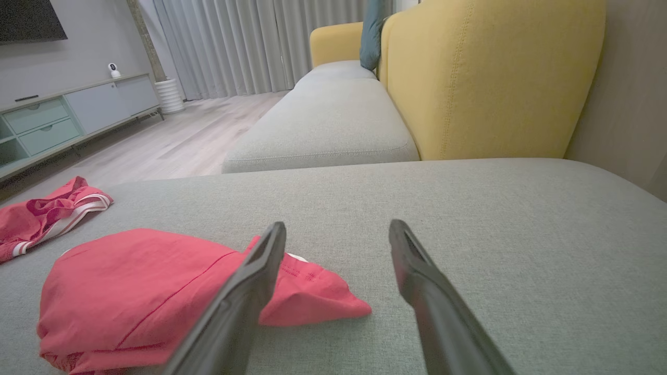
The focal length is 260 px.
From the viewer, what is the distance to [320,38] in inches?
100.54

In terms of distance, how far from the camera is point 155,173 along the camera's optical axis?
5.187ft

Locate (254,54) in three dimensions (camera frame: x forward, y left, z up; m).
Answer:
(3.453, 1.081, 2.103)

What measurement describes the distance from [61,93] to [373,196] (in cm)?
267.9

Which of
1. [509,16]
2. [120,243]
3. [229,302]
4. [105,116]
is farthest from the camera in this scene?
[105,116]

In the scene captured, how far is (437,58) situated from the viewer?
554mm

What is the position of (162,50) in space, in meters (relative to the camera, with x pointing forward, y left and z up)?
(3.316, 2.276, 2.111)

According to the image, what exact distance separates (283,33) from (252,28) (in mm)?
403

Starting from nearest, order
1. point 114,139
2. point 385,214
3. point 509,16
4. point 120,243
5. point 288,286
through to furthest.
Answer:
point 288,286
point 120,243
point 385,214
point 509,16
point 114,139

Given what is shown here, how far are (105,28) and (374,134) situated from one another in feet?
11.526

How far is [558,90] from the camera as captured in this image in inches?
19.55

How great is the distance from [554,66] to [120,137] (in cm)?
320.6

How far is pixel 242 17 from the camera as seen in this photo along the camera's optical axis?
10.573 ft

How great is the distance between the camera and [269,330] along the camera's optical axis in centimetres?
23.2

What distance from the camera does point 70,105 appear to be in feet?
6.155

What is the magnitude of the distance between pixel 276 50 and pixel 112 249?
388.6 cm

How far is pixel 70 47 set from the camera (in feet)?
7.183

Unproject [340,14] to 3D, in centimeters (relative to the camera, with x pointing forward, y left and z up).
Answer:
(317.6, -8.3, 244.3)

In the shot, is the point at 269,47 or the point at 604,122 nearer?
the point at 604,122

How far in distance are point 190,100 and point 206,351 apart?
4.644 m

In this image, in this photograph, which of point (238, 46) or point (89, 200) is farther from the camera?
point (238, 46)

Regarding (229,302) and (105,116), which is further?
(105,116)

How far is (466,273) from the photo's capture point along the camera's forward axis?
25.7 centimetres
